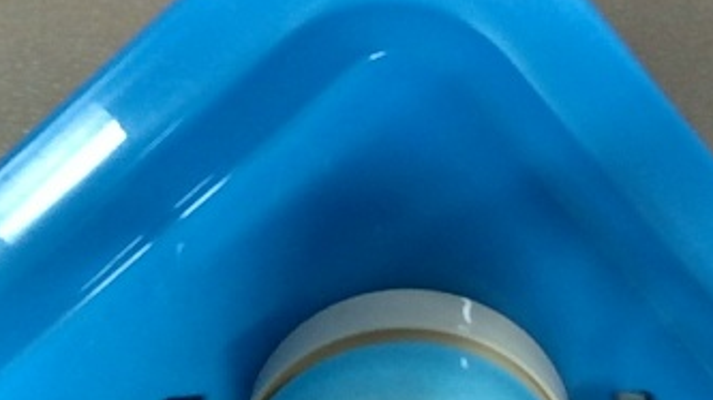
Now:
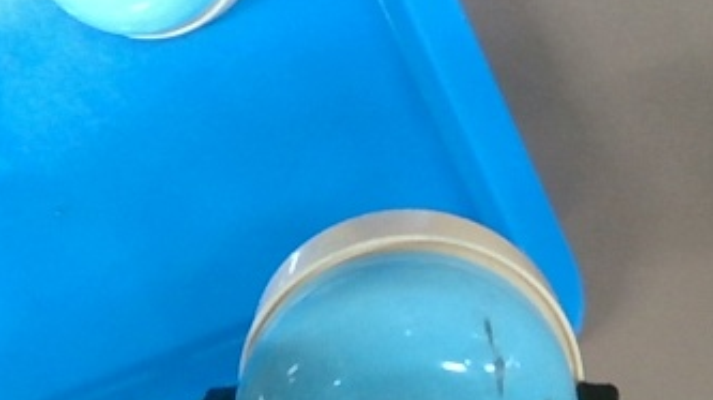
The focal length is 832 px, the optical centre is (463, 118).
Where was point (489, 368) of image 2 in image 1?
moved
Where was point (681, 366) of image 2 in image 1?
out of view
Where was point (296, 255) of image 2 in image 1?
moved
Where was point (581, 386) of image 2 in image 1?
on the gripper
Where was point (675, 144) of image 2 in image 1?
out of view
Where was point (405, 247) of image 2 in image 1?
moved
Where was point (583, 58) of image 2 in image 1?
out of view
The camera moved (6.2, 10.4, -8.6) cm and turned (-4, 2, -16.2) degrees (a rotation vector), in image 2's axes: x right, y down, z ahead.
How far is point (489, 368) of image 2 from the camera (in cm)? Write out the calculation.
Same point in image 1: it moved, so can't triangulate
Estimated depth ≈ 12.9 cm
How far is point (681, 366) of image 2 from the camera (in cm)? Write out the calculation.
Same point in image 1: out of view, so can't triangulate
Estimated depth ≈ 29.2 cm
